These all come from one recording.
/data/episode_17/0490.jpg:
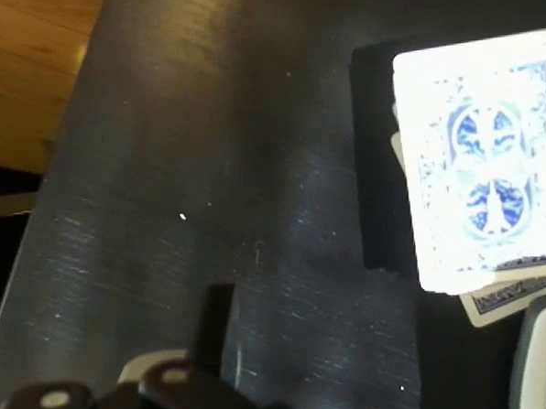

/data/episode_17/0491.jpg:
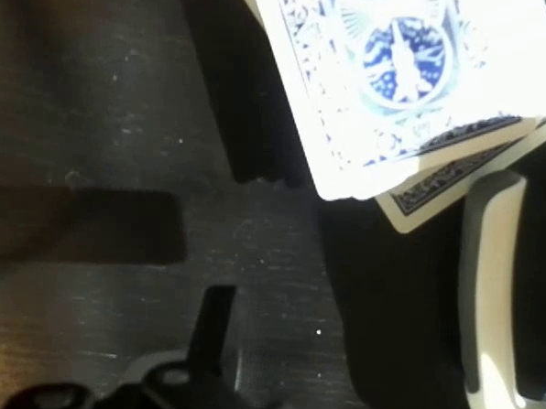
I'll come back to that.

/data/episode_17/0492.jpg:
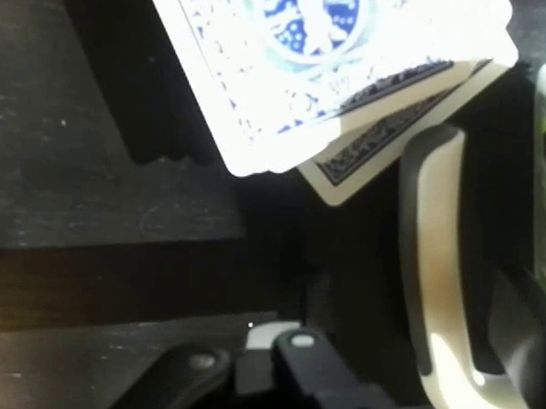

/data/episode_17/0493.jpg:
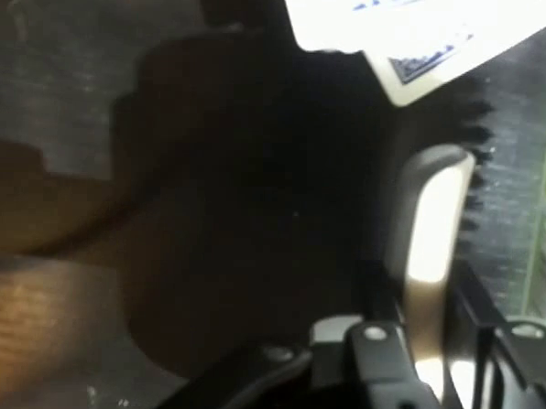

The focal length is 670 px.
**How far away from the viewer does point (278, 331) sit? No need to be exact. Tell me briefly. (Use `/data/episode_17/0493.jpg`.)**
0.20 m, roughly.

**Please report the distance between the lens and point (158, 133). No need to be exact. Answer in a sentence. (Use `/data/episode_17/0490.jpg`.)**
The depth is 0.29 m.

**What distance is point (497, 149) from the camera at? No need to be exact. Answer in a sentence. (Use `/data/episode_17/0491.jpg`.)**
Point (497, 149) sits about 0.20 m away.

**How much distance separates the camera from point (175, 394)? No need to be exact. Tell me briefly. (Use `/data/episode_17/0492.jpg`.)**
0.11 m or so.

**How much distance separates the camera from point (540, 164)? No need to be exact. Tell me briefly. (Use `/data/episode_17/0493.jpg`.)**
Approximately 0.19 m.

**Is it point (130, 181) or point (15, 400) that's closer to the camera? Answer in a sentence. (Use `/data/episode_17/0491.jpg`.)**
It's point (15, 400).

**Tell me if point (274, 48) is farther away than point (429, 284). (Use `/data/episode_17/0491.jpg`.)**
No

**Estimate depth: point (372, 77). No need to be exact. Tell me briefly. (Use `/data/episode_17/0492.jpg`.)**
Around 0.17 m.

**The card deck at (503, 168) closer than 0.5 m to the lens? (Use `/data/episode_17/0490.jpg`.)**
Yes

